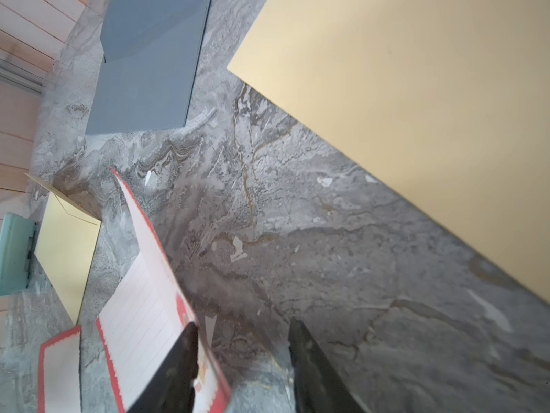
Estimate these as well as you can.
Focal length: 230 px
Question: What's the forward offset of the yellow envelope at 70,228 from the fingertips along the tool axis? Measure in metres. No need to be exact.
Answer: roughly 0.20 metres

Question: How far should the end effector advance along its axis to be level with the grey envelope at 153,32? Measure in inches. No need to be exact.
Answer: roughly 9 inches

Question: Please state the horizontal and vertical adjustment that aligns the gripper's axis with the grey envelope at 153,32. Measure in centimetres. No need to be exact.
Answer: 10 centimetres to the left, 13 centimetres up

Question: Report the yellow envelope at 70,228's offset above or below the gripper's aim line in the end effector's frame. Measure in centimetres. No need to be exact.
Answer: 8 centimetres down

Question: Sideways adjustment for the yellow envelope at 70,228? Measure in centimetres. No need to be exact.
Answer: 24 centimetres to the left

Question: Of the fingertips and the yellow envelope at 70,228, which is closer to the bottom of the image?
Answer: the fingertips

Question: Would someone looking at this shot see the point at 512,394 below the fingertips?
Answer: yes

